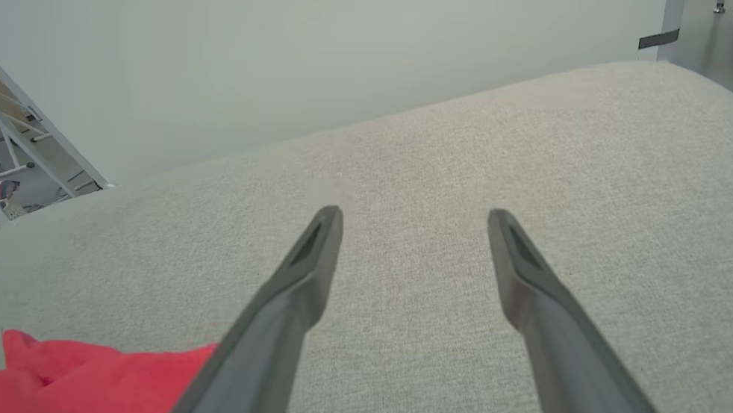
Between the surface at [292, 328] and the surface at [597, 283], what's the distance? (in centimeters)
It comes to 21.3 centimeters.
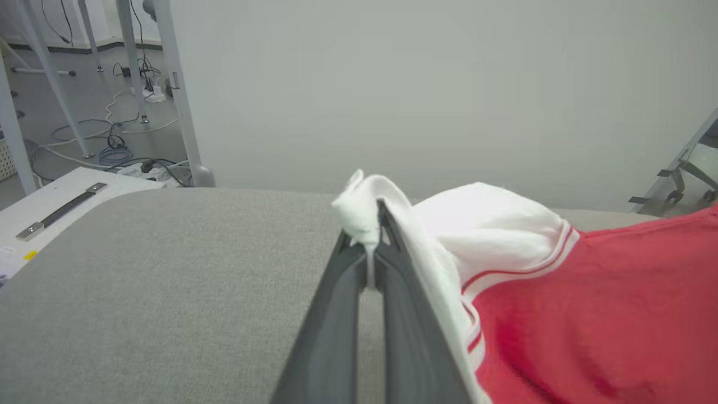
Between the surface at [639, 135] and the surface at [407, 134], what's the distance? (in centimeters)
It comes to 54.7 centimeters.
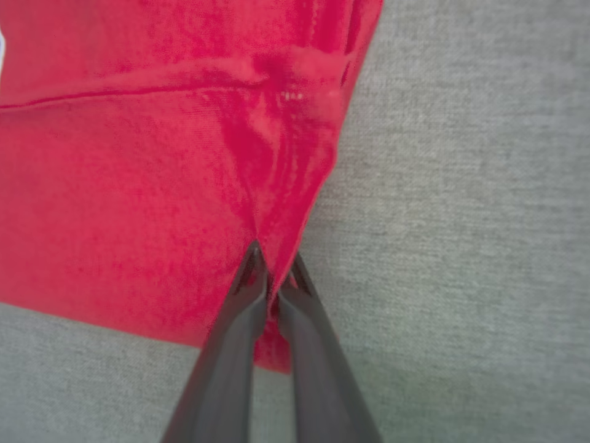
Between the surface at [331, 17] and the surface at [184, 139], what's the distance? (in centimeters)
It comes to 5.7 centimeters.
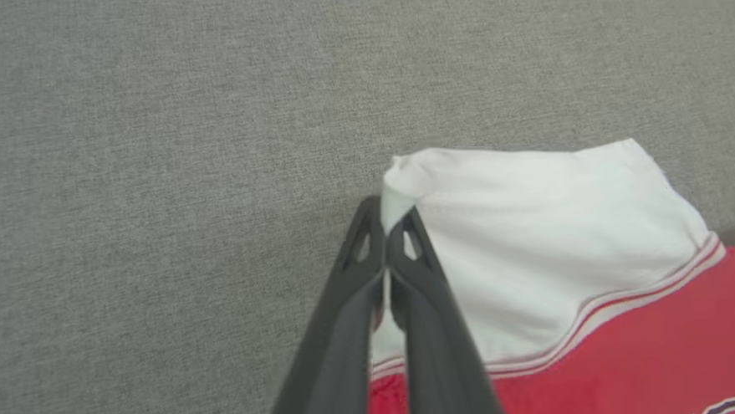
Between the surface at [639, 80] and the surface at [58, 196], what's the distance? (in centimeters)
It comes to 30.9 centimeters.
